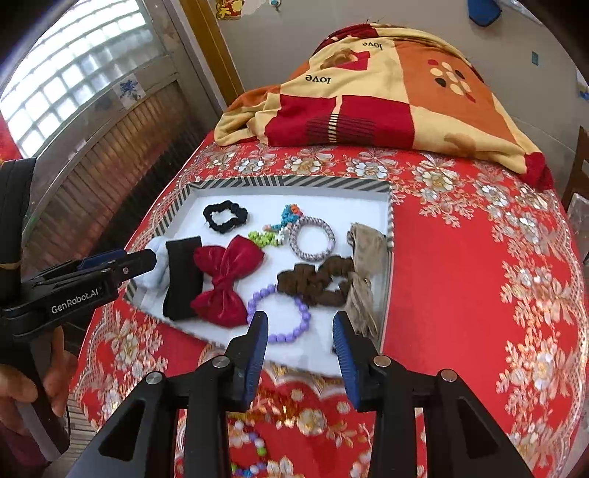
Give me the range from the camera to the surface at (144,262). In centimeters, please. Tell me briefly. The surface at (144,262) appears at a camera distance of 15.7 cm.
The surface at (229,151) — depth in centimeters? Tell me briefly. In camera coordinates, the surface at (229,151) has a depth of 44.9 cm.
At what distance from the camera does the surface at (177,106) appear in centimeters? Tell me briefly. The camera sees the surface at (177,106) at a depth of 50.1 cm.
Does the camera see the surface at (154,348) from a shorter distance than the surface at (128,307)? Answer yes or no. yes
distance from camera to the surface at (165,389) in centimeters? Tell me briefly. The surface at (165,389) is at a depth of 6.1 cm.
